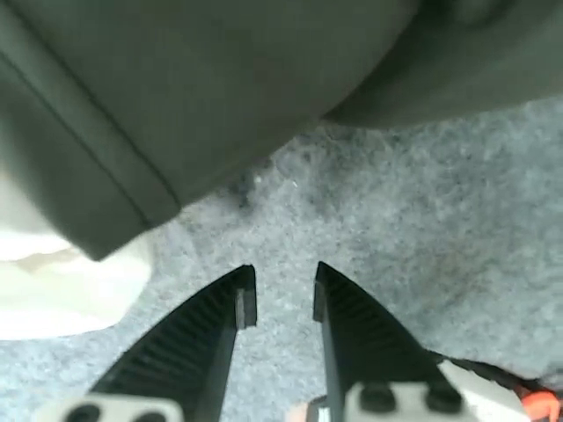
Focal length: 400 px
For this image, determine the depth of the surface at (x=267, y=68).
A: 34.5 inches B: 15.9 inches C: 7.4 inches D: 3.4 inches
D
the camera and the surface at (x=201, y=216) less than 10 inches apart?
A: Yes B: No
A
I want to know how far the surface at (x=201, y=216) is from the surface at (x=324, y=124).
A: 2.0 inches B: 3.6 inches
A
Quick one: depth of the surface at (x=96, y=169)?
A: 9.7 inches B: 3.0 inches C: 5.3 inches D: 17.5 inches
B
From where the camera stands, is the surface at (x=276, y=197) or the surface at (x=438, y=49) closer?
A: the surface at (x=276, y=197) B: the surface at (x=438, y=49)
B
